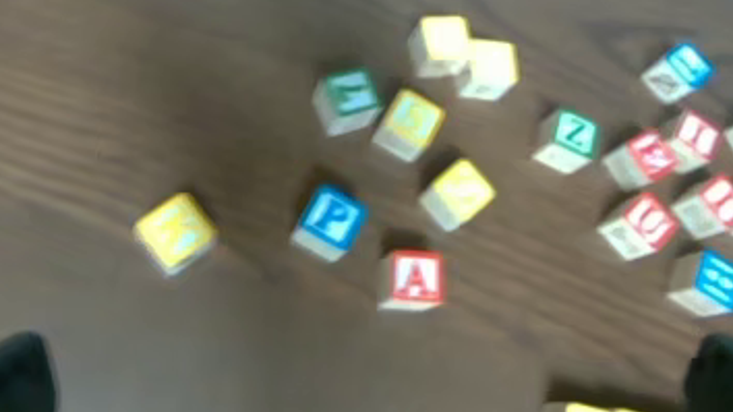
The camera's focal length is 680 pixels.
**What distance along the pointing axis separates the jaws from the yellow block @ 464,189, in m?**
0.285 m.

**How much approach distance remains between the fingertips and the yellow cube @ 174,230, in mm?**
231 mm.

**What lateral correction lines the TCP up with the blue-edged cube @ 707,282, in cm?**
Right by 22.1 cm.

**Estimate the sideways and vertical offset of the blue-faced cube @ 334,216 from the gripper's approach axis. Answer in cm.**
Left by 1.7 cm; down by 14.0 cm.

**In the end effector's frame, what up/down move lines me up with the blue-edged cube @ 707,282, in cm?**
Down by 20.3 cm.

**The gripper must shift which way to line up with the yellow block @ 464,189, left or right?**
Right.

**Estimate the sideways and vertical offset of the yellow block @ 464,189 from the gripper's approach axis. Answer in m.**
Right by 0.061 m; down by 0.139 m.

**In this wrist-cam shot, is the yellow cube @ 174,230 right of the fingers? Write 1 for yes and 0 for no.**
0

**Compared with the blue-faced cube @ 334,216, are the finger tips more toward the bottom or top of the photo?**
Bottom.

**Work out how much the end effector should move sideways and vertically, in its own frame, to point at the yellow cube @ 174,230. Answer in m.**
Left by 0.102 m; down by 0.133 m.

